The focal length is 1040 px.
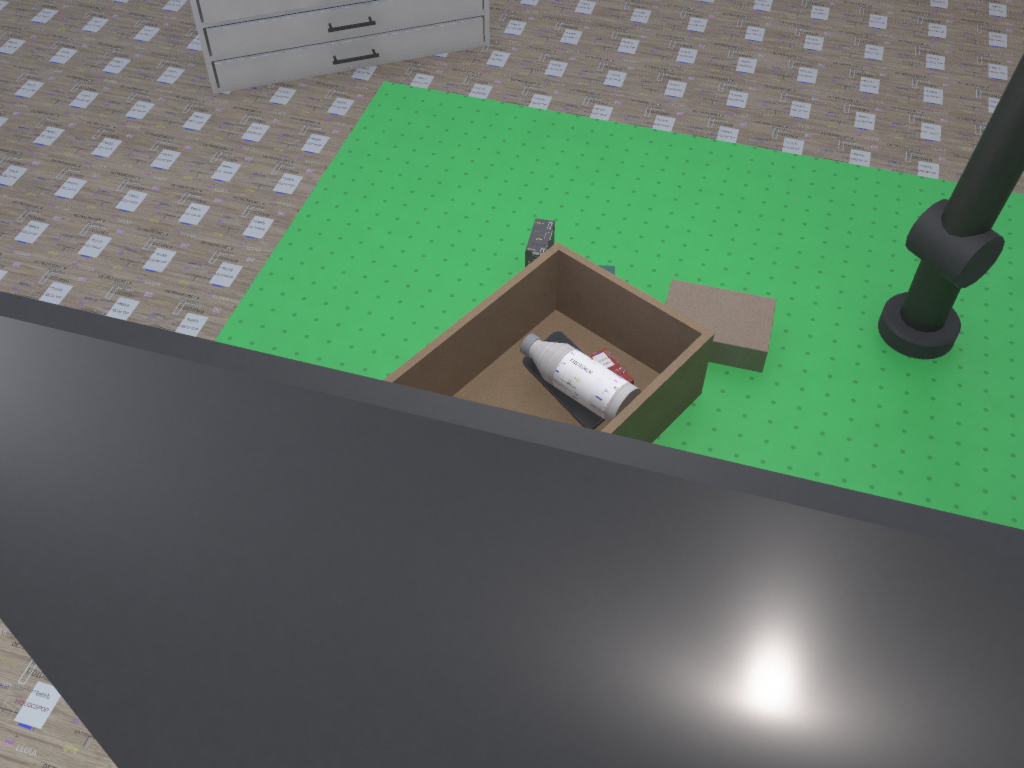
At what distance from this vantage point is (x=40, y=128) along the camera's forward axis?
113.40 inches

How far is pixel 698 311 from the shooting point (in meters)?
1.459

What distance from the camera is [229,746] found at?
50.02 inches

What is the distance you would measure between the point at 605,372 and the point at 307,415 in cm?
68.5

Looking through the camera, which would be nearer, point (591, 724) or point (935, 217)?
point (591, 724)

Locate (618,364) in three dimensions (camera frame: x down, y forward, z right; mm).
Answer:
(-26, 1412, 144)

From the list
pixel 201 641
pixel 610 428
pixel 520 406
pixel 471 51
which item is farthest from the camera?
pixel 471 51

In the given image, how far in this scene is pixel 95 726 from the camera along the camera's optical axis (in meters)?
1.379

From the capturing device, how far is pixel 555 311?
1516mm

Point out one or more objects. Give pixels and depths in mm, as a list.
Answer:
- box (729, 321): 1447 mm

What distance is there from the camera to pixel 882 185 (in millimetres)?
1706

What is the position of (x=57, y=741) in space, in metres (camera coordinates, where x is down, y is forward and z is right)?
(0.607, 1.773, -0.771)

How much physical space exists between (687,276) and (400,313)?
17.03 inches

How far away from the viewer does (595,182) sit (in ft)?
5.611

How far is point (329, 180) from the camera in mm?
1713

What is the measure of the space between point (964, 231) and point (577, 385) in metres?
0.524

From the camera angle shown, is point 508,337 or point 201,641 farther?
point 508,337

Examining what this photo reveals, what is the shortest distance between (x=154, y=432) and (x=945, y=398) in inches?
42.32
